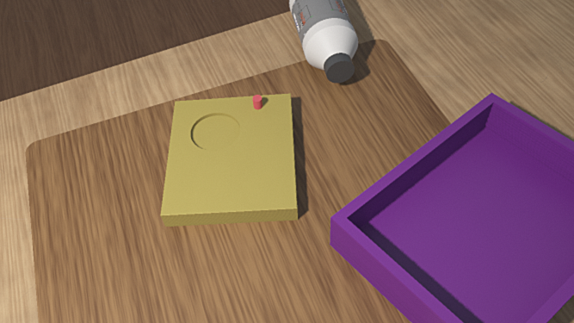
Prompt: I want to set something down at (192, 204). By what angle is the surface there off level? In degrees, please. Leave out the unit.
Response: 0

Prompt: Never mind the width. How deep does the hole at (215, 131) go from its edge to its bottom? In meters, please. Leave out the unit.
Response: 0.004

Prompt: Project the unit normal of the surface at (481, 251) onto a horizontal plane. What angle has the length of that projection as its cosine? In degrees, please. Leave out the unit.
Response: 90

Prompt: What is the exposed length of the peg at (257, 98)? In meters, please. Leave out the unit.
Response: 0.012

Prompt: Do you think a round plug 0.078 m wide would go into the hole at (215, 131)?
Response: no

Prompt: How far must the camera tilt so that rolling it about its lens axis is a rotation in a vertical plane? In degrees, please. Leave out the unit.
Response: 52

